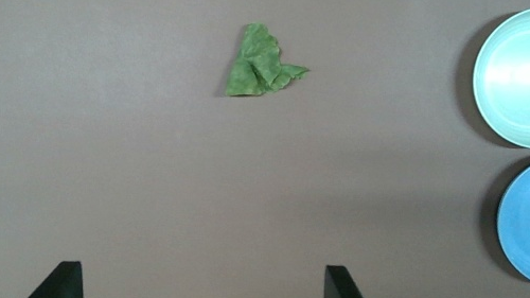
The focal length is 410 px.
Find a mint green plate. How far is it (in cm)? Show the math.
Location: (519, 69)
Opposite edges: (519, 13), (519, 144)
Size in pixels = 144 − 13 = 131 px
Real size ≈ 18.4 cm
Distance from the camera = focal length × real size ÷ size in pixels = 410 × 18.4 ÷ 131 = 57.6 cm
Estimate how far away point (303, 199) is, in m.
0.617
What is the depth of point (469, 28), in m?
0.591
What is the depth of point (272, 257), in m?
0.624
